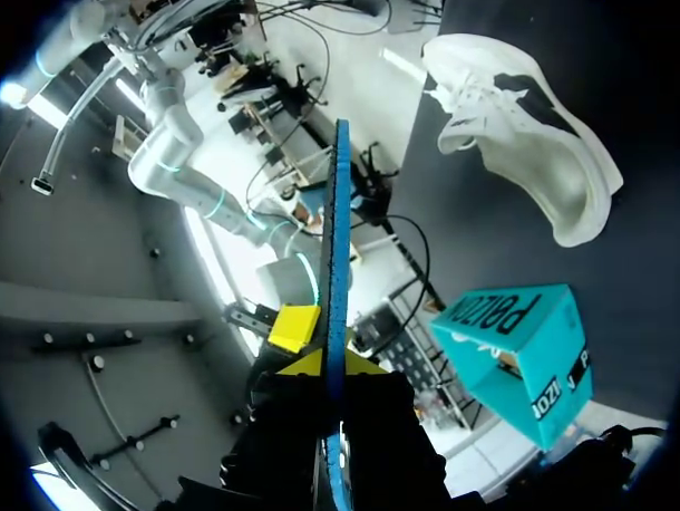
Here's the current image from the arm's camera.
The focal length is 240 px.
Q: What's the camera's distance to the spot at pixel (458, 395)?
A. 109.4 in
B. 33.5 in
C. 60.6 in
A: A
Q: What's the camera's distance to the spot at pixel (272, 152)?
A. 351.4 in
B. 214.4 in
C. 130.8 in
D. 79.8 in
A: C
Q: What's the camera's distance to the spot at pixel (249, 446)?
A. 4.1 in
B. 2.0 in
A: B
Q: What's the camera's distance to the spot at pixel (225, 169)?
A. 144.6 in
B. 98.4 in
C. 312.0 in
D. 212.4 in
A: A
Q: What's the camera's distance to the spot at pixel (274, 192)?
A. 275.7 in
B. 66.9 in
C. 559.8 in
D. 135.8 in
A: D
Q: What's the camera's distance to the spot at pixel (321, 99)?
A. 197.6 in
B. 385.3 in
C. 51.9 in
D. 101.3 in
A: D
